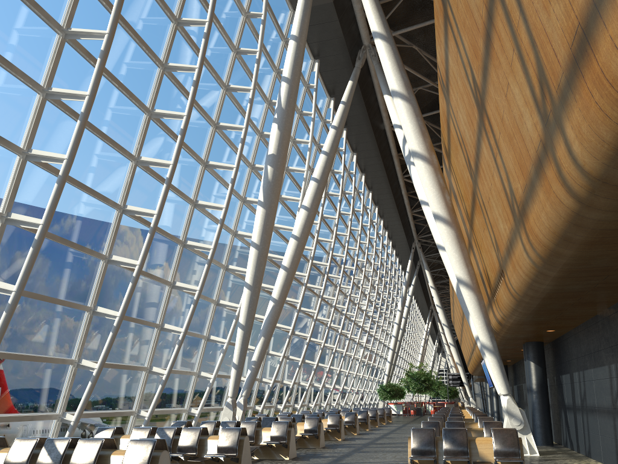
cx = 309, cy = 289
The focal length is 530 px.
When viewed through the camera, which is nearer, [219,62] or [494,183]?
[494,183]

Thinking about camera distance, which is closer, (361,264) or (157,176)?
(157,176)

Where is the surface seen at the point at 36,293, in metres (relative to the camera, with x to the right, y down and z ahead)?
(-4.96, 0.06, 9.69)

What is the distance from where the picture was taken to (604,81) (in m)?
3.52

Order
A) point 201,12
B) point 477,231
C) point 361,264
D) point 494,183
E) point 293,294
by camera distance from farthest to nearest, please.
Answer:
point 361,264, point 293,294, point 201,12, point 477,231, point 494,183

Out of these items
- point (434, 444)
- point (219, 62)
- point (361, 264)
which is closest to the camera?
point (434, 444)

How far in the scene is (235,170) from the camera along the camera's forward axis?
13.9 meters

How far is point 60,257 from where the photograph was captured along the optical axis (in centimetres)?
1006

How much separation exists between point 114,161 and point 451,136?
699 centimetres

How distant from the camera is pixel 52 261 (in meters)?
9.91

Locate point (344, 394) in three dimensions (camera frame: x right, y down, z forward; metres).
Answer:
(2.51, 7.42, 37.89)

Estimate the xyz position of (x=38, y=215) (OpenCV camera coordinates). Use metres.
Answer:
(-4.78, -1.30, 9.40)

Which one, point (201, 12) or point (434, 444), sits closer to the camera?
point (434, 444)

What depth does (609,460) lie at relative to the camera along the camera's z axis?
10.7 metres

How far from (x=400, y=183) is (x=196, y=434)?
26096 mm

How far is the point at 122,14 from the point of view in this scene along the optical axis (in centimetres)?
1043

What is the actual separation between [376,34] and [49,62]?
8206mm

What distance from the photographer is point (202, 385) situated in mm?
16644

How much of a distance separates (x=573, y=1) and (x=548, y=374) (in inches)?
608

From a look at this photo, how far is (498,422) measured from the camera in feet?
38.8

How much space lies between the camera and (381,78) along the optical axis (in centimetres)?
1940

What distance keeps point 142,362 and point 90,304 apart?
2.69 meters

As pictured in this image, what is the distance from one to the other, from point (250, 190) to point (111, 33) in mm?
8674
